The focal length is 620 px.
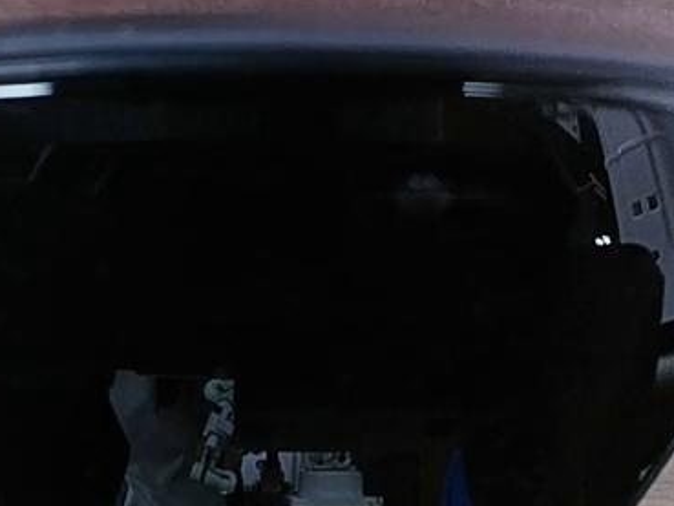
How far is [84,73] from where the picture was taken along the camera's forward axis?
0.403 ft

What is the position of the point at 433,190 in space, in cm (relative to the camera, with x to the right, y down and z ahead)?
(1.8, -1.2, 11.5)

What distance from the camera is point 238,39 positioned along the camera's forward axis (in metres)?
0.126

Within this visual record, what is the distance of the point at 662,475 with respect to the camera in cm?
14.1

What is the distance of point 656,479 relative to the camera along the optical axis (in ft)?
0.458

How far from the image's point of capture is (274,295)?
106mm

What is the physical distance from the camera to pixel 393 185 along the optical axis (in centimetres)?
11.5

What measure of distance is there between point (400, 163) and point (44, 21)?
0.085m

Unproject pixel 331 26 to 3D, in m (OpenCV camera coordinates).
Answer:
(-0.001, -0.049, 0.128)

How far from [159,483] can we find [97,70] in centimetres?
8.7

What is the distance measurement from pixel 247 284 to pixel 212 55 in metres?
0.052

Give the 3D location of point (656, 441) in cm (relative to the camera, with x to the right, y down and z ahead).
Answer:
(7.8, 4.6, 13.2)

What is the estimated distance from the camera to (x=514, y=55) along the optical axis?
5.22 inches

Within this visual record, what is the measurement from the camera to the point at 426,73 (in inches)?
5.05

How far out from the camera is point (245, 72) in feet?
0.410
